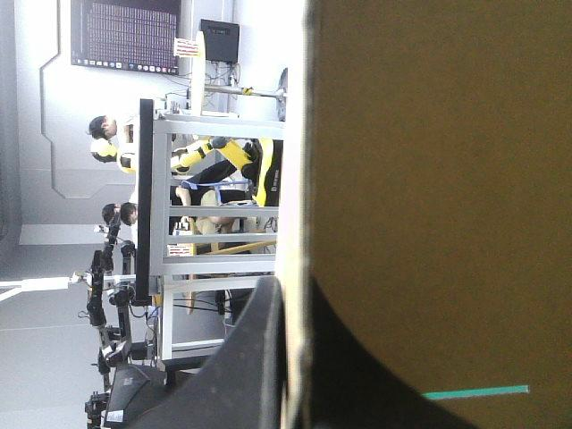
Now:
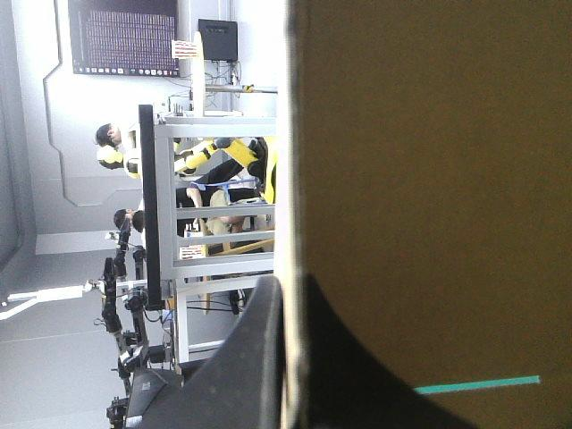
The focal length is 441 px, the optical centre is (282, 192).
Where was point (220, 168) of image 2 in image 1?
[213, 168]
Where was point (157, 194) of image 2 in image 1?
[152, 189]
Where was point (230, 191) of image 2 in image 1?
[221, 192]
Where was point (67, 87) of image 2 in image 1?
[64, 78]
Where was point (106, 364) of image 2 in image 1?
[86, 358]
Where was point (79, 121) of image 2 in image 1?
[74, 112]
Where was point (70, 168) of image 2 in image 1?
[61, 159]
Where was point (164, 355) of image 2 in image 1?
[146, 352]
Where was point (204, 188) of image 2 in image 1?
[196, 187]
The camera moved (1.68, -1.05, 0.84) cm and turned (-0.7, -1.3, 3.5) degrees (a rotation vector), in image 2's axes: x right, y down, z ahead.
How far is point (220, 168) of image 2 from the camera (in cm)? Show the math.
Match in image 1: (213, 168)
Lens distortion: small
Corrected for the turn = (213, 168) rotated by (0.7, 1.3, -3.5) degrees = (222, 167)
Shift in x = 222 − 220 = 2 px, too small to triangulate
Estimated depth ≈ 366.7 cm
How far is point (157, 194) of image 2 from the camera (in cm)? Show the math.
Match in image 1: (152, 189)
Lens distortion: small
Corrected for the turn = (152, 189) rotated by (0.7, 1.3, -3.5) degrees = (163, 191)
Shift in x = 163 − 157 = 6 px, too small to triangulate
Estimated depth ≈ 152.1 cm
